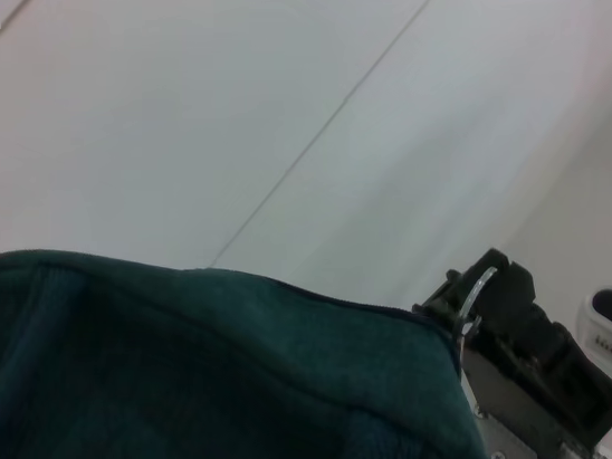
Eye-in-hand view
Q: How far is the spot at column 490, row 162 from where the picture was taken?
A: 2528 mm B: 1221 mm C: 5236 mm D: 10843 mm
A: B: 1221 mm
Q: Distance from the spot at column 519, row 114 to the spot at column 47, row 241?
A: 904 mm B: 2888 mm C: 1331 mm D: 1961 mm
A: A: 904 mm
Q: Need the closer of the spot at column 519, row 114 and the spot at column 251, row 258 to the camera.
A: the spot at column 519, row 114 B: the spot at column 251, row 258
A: B: the spot at column 251, row 258
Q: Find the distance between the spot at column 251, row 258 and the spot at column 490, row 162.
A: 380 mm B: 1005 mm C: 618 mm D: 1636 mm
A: C: 618 mm
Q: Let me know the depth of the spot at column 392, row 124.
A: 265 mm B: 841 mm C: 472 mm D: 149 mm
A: B: 841 mm
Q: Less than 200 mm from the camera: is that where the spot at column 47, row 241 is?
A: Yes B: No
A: B: No
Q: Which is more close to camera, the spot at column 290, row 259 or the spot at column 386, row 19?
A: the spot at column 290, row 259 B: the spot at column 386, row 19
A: B: the spot at column 386, row 19
